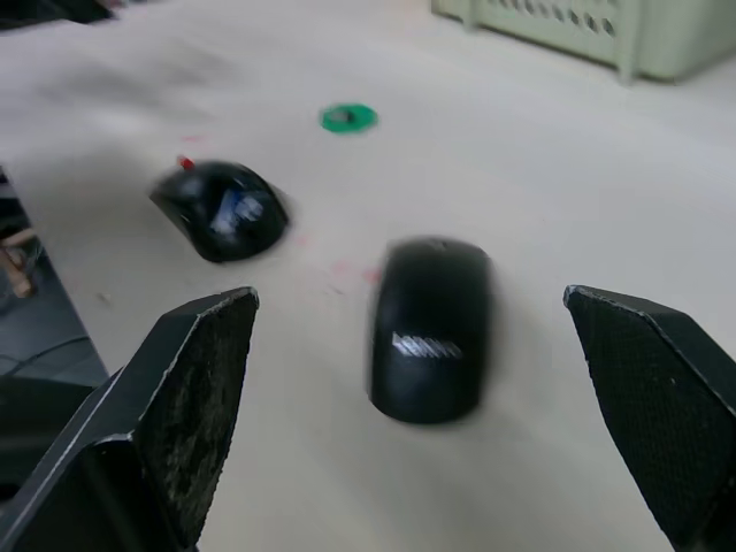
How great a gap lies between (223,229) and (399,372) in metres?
0.140

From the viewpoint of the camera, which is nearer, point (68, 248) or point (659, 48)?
point (68, 248)

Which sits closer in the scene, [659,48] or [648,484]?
[648,484]

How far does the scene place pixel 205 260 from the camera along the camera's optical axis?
0.886 ft

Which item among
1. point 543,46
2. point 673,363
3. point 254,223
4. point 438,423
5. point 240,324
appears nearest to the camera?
point 673,363

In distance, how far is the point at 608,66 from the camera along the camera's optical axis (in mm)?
419

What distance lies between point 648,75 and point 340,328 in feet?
1.202

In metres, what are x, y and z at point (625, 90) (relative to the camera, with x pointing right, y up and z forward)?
(0.229, 0.159, 0.384)

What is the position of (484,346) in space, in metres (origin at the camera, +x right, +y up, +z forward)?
(0.052, -0.033, 0.192)

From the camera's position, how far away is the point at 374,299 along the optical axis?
0.781 feet

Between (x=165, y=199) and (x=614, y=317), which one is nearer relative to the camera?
(x=614, y=317)

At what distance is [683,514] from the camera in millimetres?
65

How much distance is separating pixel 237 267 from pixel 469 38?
0.401 m

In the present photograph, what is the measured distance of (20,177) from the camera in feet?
1.176

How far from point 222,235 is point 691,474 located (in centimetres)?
24.1

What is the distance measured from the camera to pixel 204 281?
0.257m

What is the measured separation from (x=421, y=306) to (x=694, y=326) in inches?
5.17

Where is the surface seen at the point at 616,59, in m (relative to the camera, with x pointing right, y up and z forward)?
(0.229, 0.192, 0.396)

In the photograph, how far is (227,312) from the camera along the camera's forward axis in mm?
84

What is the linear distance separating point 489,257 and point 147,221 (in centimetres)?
22.6

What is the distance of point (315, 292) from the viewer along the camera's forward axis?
24.4 cm

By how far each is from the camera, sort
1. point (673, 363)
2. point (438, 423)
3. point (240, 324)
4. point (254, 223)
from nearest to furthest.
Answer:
point (673, 363)
point (240, 324)
point (438, 423)
point (254, 223)

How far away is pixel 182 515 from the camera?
0.208ft
